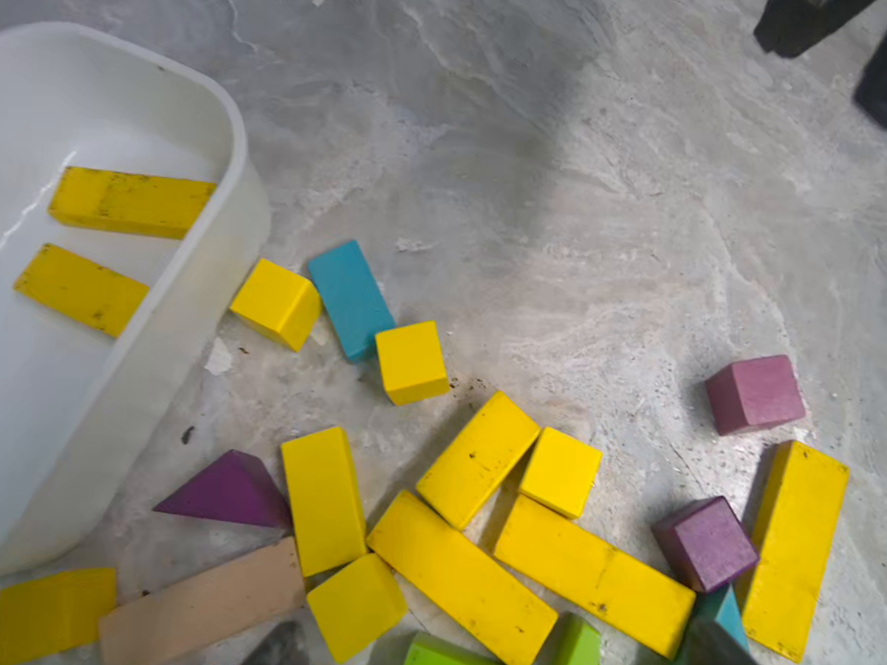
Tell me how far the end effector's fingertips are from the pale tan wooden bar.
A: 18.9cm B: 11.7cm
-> A
